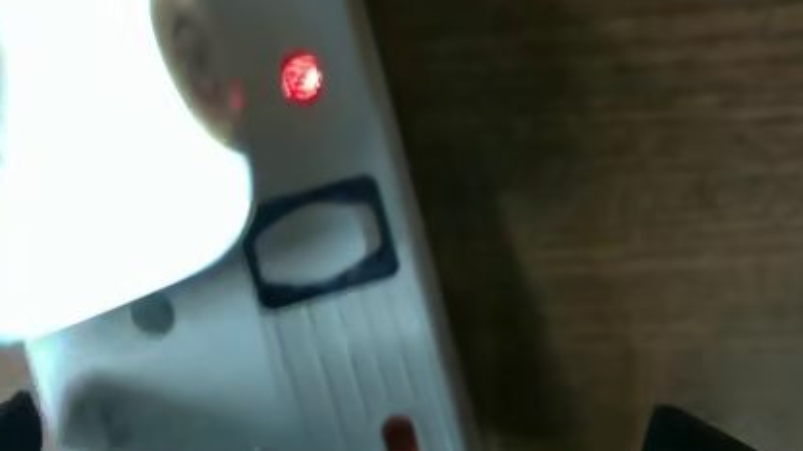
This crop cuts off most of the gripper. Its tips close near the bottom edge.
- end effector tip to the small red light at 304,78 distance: 2 in
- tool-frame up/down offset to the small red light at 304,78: up by 2 in
